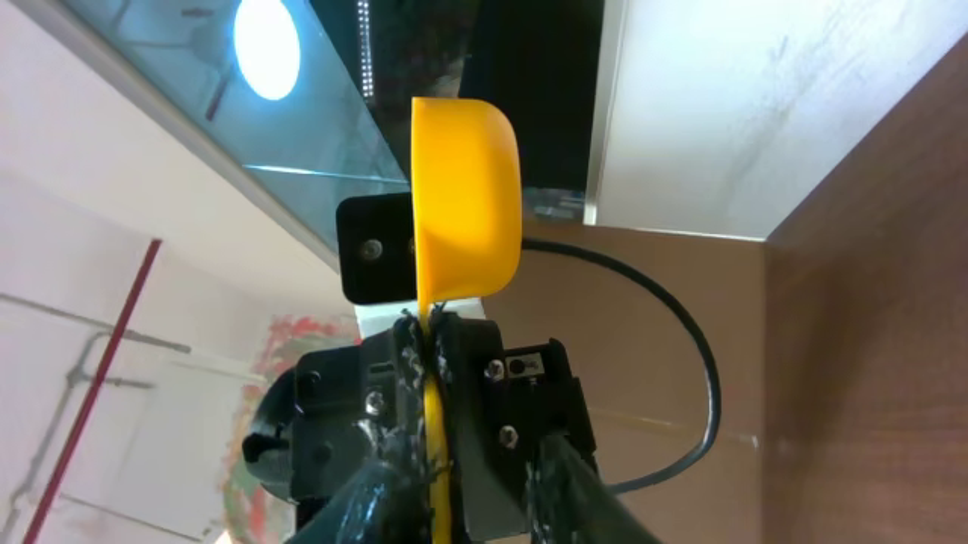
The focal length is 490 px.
In reality, the scoop is 27 mm wide.
In real life, the scoop is about 53 mm long.
